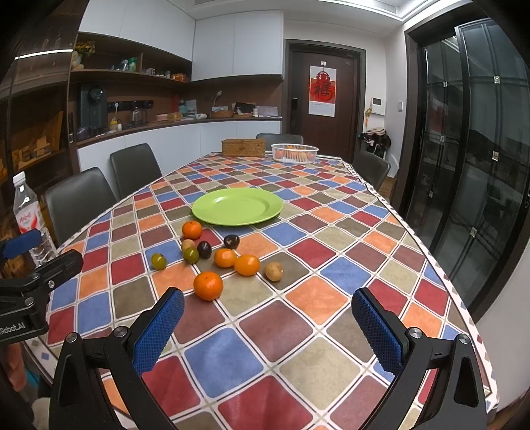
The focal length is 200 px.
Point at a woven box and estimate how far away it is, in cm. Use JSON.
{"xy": [232, 147], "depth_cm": 110.9}
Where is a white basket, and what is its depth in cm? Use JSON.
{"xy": [284, 152], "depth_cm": 96.6}
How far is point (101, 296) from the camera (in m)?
0.229
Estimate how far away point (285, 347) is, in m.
0.200
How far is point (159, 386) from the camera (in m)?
0.141
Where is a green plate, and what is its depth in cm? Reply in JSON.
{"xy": [231, 206], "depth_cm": 50.3}
